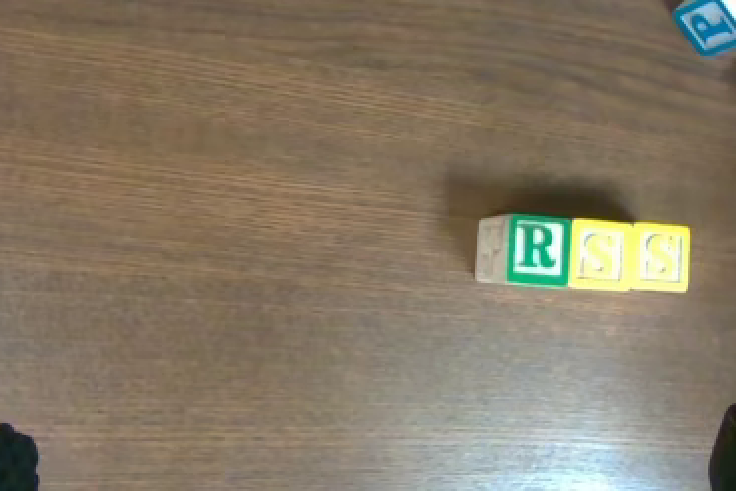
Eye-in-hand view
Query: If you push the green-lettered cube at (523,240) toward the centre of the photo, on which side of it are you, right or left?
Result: Right
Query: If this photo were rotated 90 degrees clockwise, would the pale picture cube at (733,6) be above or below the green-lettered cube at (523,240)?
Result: Below
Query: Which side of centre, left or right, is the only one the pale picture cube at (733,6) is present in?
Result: Right
